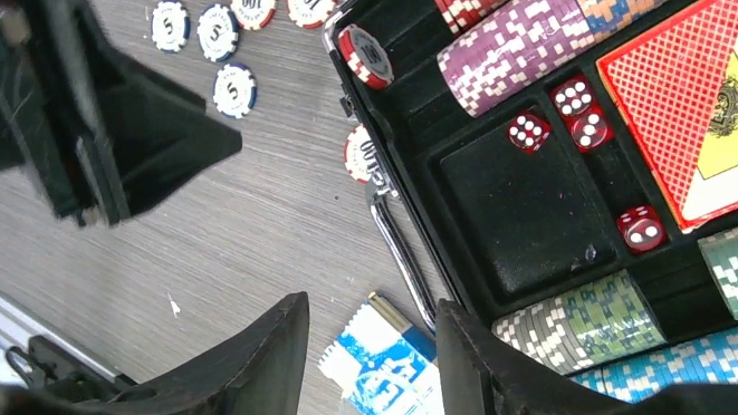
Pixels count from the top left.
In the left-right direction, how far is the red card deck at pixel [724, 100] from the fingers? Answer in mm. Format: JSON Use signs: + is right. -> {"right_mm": 155}
